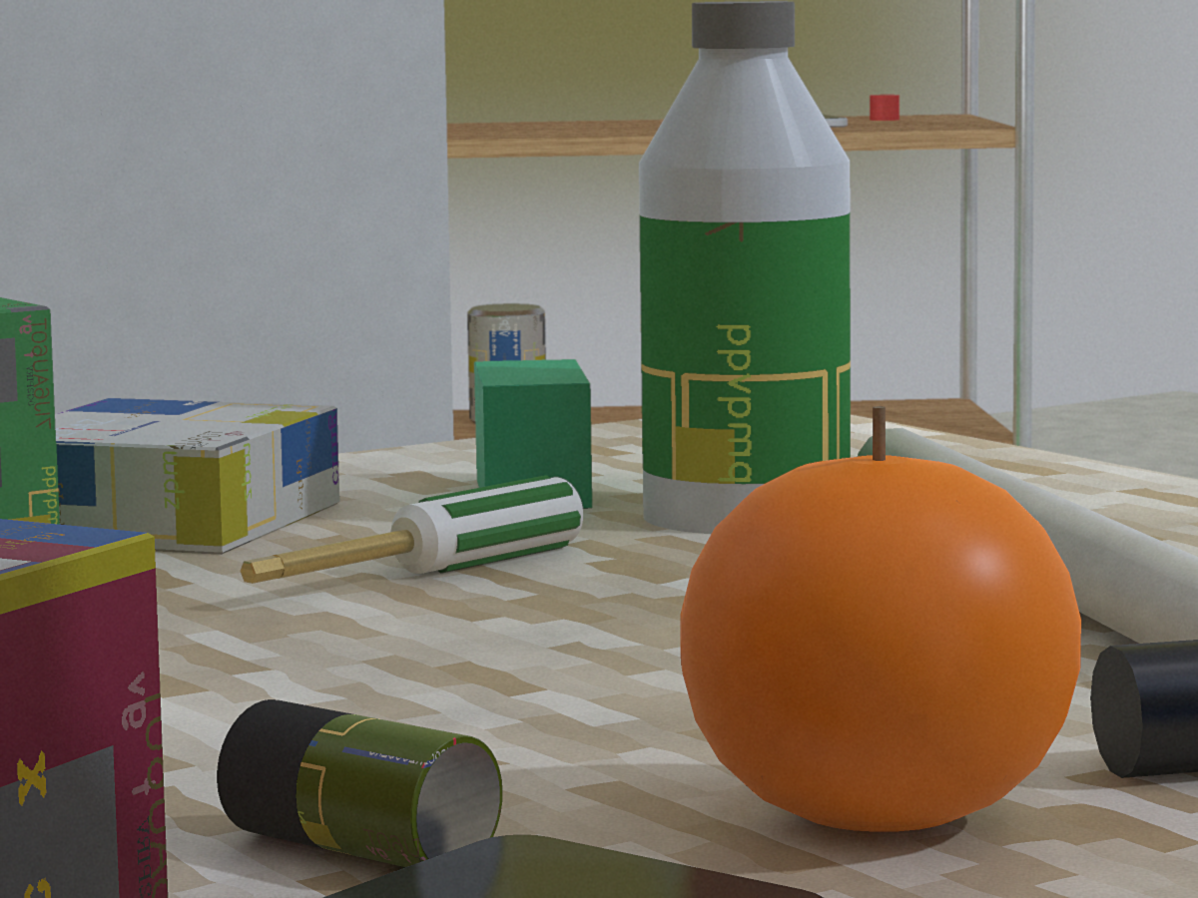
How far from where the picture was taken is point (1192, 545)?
0.874 metres

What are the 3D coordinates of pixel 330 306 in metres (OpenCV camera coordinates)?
(-0.117, -0.062, 1.350)

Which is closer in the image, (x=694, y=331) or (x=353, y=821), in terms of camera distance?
(x=353, y=821)

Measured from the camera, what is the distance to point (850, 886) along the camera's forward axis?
561 mm

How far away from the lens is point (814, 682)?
0.563 m

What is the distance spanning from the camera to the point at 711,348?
2.927 feet

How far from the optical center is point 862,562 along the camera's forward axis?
56.4 cm

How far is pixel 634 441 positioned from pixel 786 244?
19.9 cm

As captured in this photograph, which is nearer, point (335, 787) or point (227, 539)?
point (335, 787)

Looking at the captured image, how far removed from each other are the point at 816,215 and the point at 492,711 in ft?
0.819

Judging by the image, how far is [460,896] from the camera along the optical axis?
53.1 centimetres

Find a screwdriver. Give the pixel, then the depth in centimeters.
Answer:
(450, 532), 84.2 centimeters

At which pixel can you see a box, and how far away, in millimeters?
(196, 469), 878 millimeters

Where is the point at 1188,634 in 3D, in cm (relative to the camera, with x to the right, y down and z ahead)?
(13.3, 4.2, 69.8)

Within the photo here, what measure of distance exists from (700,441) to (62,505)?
0.185m

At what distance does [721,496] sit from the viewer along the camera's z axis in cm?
89.8

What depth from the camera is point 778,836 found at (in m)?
0.593

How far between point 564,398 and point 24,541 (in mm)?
421

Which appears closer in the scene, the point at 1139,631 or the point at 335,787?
the point at 335,787
